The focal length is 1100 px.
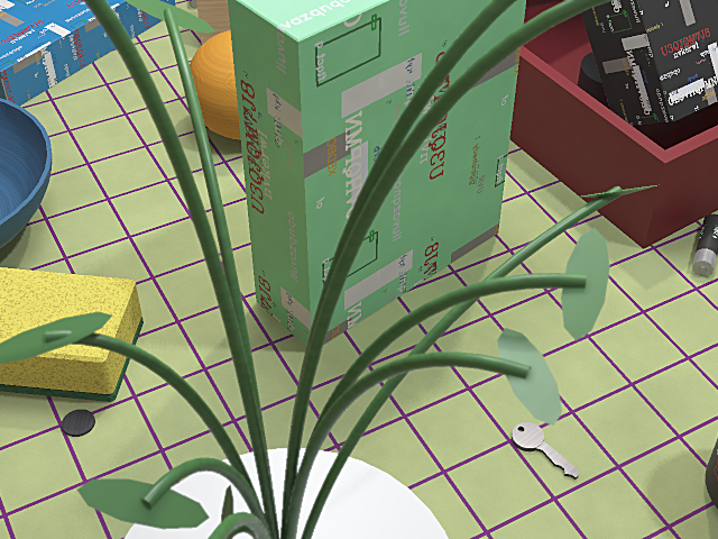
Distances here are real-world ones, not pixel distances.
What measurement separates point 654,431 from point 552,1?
467 millimetres

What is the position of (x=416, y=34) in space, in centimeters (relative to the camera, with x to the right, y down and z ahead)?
(3.0, -12.3, 57.5)

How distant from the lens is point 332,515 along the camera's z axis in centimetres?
44.7

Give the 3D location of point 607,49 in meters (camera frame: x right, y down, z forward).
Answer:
(0.180, -0.159, 0.788)

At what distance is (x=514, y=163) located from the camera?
807 mm

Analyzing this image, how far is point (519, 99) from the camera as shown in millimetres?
795

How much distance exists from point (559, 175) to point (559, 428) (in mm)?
226

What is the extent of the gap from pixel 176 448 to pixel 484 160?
25.7 cm

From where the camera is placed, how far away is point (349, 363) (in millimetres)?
669

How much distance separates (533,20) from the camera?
25.3 cm

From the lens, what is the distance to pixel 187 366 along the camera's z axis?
0.668 meters

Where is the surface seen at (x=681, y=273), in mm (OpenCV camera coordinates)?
(215, 3, 725)

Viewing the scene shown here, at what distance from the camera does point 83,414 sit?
0.640 m

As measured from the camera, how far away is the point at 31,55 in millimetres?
842

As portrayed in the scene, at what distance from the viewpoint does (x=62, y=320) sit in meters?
0.308

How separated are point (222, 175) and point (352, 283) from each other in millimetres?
180
